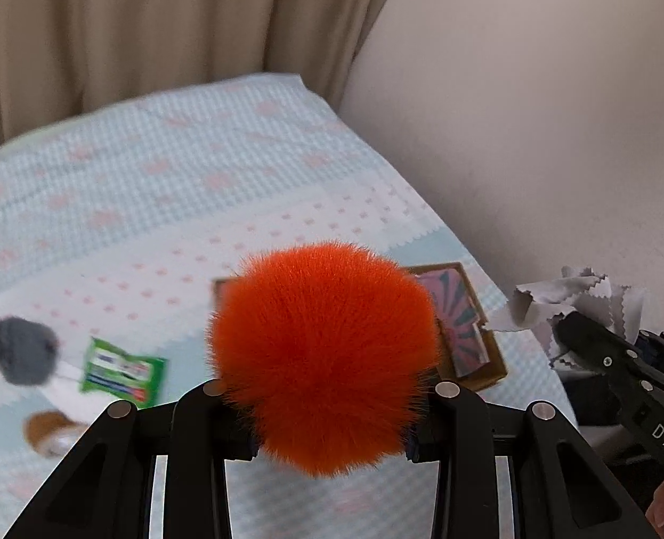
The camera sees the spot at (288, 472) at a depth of 13.3 inches.
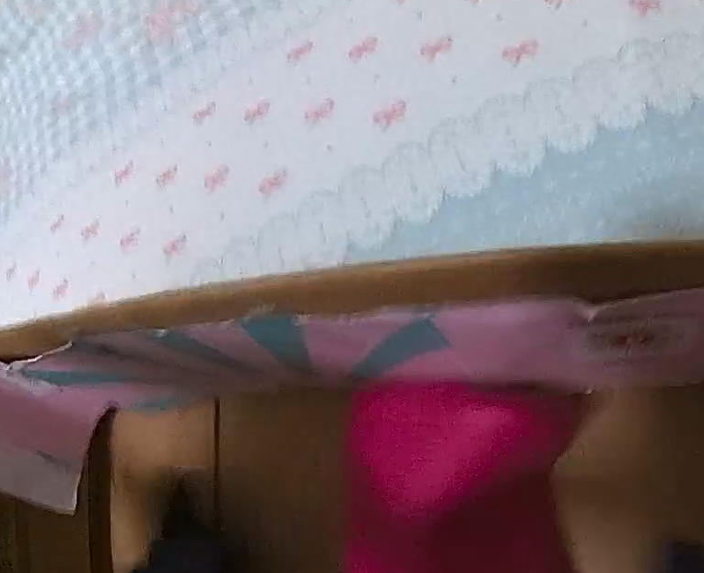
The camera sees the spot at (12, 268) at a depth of 14.3 inches.
